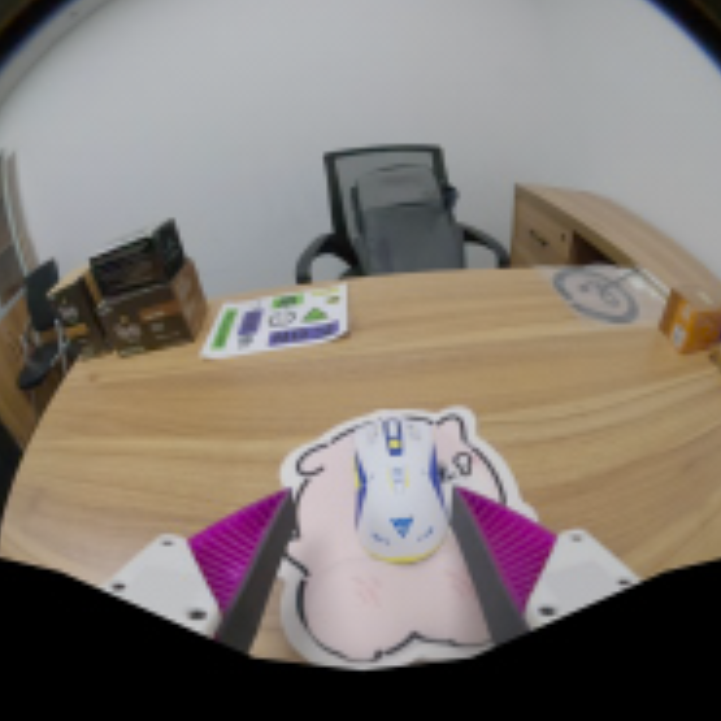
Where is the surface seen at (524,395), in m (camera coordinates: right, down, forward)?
(0.166, 0.035, 0.318)

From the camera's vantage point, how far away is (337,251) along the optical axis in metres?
1.196

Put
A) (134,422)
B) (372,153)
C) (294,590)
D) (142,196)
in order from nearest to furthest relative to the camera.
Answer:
1. (294,590)
2. (134,422)
3. (372,153)
4. (142,196)

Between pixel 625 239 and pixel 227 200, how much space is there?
1.646m

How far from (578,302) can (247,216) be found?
1.536 m

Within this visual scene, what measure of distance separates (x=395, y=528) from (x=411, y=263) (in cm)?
92.4

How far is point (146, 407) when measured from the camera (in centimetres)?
36.1

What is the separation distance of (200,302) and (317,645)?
48.8cm

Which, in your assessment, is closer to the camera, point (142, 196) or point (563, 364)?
point (563, 364)

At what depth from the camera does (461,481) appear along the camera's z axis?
0.254 meters

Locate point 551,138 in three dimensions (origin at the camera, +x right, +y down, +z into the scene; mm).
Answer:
(960, -1123, 1229)

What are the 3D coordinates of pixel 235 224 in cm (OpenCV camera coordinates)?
(-62.8, -68.6, 154.0)

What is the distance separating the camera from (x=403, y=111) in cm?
121.4

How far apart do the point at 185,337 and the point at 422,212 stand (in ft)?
2.824

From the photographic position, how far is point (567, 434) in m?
0.273

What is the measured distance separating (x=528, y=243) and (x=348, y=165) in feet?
2.405

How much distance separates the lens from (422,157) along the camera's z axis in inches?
42.80

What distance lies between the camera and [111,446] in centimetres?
31.4

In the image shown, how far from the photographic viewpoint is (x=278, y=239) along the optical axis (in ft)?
5.281

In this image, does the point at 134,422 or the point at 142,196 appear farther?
the point at 142,196

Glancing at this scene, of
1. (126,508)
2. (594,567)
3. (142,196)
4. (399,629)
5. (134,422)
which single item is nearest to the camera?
(594,567)

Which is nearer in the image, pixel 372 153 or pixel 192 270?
pixel 192 270

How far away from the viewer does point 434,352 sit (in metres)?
0.385
